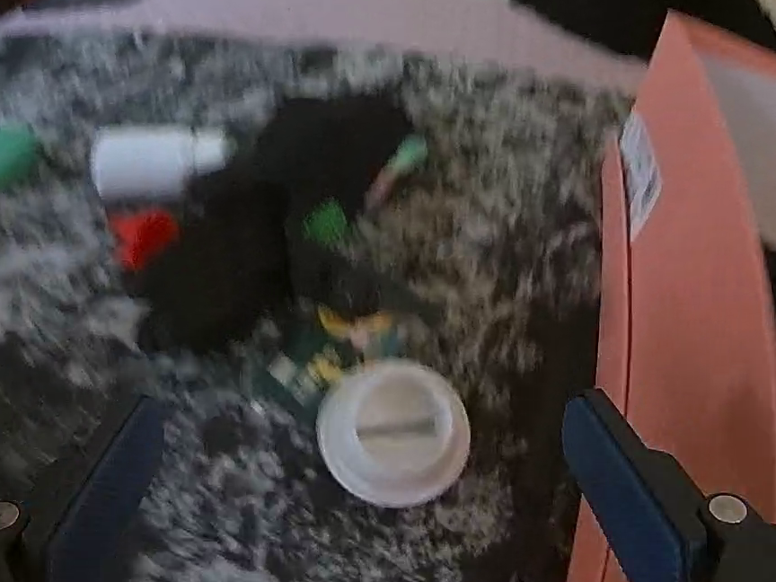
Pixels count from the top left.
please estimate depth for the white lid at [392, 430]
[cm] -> It's 20.6 centimeters away.
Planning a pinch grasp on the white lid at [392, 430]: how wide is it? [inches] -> 2.3 inches, roughly.
